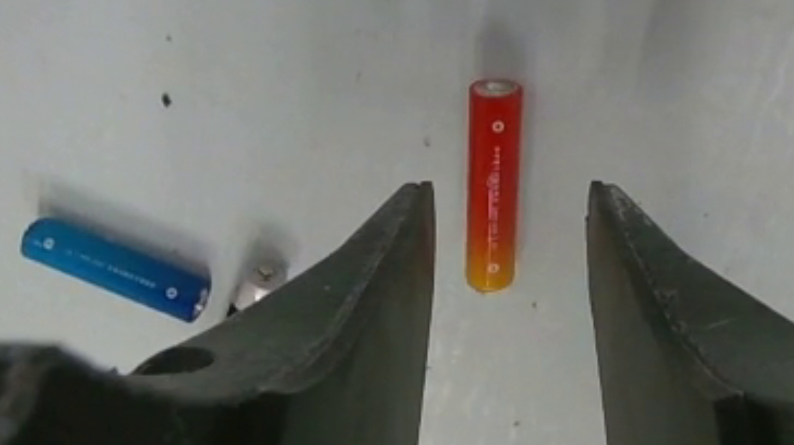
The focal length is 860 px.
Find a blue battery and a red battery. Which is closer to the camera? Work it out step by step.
Blue battery: pixel (62, 245), depth ≈ 19.3 cm
Red battery: pixel (494, 101), depth ≈ 15.9 cm
Compare the depths: 15.9 < 19.3
Answer: red battery
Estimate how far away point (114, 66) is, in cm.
18.2
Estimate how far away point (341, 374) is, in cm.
7.3
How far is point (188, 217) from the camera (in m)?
0.19
